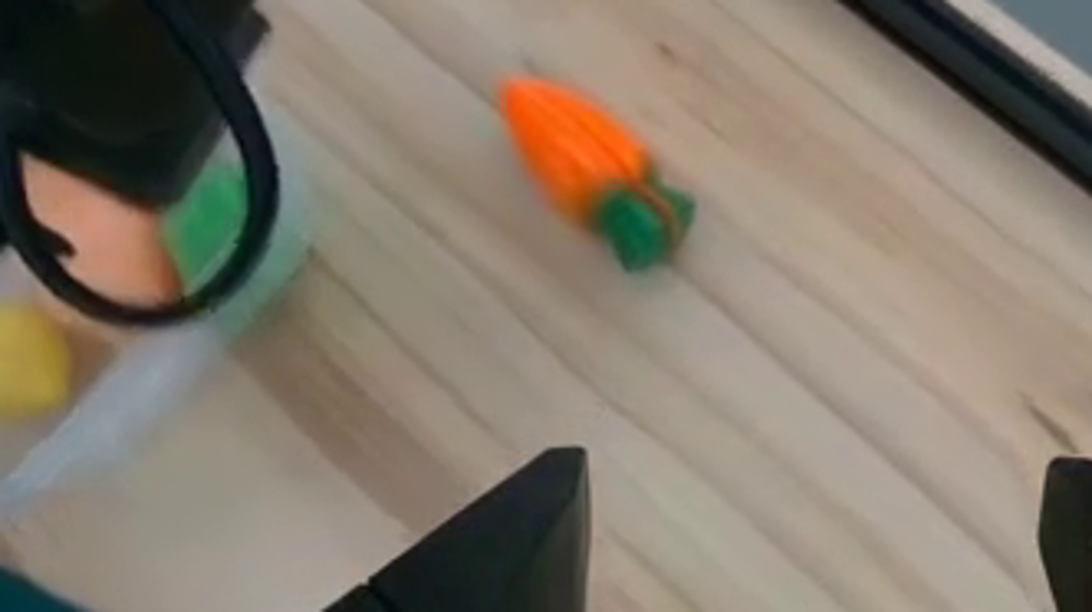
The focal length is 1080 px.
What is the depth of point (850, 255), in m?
0.42
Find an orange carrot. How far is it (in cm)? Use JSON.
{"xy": [590, 169], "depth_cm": 40.0}
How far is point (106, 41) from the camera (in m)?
0.21
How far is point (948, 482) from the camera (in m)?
0.40
